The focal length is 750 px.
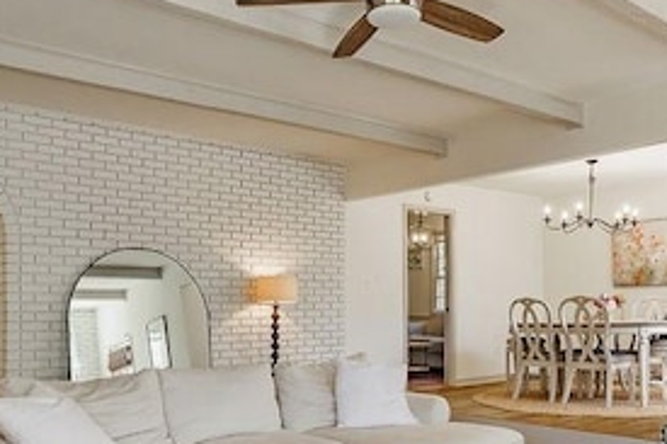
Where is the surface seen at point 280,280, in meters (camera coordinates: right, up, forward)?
(-0.43, -0.49, 6.10)

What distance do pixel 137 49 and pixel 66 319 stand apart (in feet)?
6.68

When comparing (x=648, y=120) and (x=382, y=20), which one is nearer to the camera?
(x=382, y=20)

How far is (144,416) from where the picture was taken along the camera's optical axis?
376 centimetres

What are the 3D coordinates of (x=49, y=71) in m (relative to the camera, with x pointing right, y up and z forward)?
(-1.52, 0.78, 4.19)

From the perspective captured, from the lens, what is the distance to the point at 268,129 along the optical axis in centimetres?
591

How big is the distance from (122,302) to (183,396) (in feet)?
5.70

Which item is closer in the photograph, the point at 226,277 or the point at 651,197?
the point at 226,277

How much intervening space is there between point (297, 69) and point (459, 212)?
15.4ft

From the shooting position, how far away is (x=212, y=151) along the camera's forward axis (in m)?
6.26

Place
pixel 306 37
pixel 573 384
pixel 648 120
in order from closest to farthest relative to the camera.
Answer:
pixel 306 37 → pixel 648 120 → pixel 573 384

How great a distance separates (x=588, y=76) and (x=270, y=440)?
285 centimetres

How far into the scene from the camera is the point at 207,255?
6.14 metres

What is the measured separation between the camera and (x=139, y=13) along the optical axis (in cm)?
377

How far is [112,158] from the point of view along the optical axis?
5642mm

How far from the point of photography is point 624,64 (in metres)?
4.47

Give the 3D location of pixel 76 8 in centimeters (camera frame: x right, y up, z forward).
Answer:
(-120, 97, 369)

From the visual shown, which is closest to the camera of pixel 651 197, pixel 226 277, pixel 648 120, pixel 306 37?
pixel 306 37

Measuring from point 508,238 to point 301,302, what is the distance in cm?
369

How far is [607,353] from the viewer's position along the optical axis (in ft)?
21.7

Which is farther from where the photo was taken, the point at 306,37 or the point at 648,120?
the point at 648,120

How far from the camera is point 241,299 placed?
6.32 m

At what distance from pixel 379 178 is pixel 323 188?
55 centimetres
